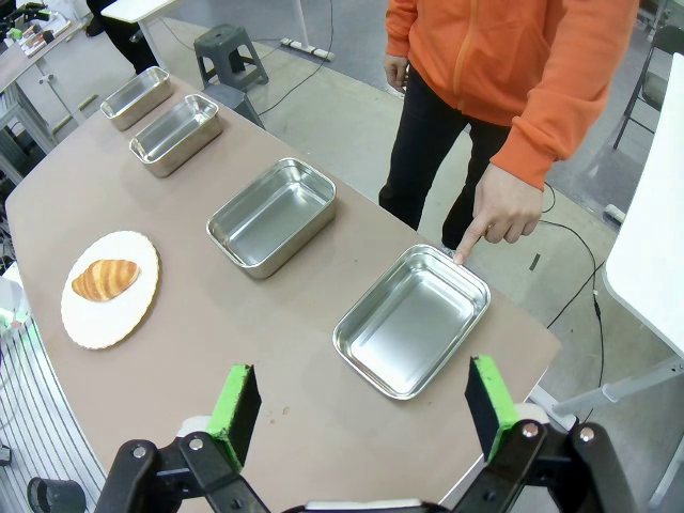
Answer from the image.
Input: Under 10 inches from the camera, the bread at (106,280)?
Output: no
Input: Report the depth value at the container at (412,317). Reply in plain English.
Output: Seen from the camera, the container at (412,317) lies at a depth of 20.0 inches.
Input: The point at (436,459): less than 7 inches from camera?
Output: no
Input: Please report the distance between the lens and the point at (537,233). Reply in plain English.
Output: In camera coordinates, the point at (537,233) has a depth of 60.2 inches.
